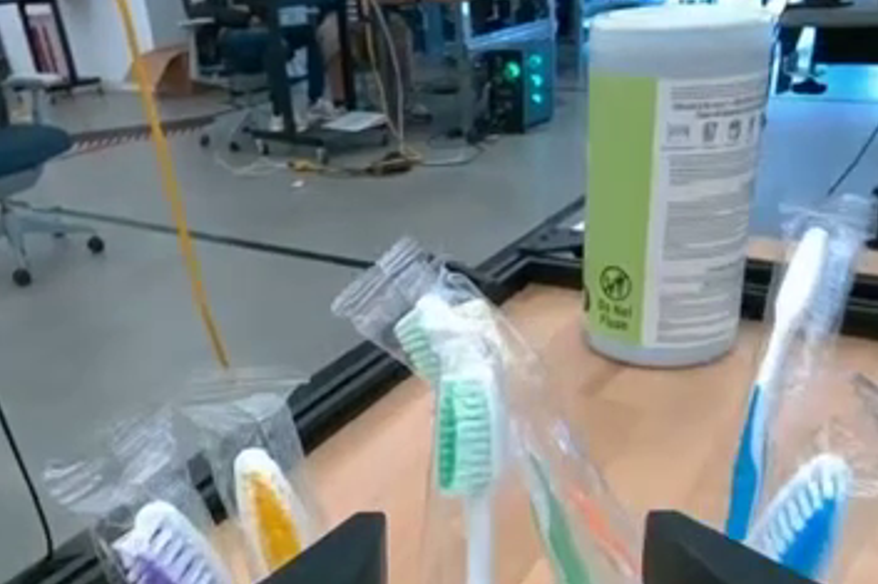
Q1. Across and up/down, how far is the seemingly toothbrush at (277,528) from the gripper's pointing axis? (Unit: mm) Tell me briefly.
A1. Move 43 millimetres left and 25 millimetres down.

